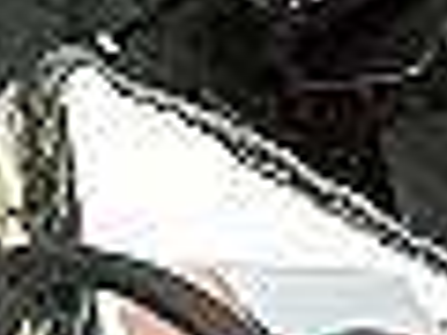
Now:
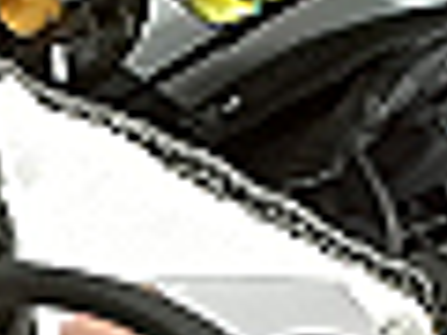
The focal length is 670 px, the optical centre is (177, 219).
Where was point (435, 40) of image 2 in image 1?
out of view
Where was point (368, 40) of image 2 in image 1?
out of view
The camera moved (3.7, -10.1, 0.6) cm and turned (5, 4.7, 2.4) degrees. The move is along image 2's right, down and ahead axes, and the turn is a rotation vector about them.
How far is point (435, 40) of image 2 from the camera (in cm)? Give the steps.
Same point in image 1: out of view, so can't triangulate
Estimated depth ≈ 120.5 cm
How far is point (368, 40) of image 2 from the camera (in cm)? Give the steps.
Same point in image 1: out of view, so can't triangulate
Estimated depth ≈ 124.6 cm
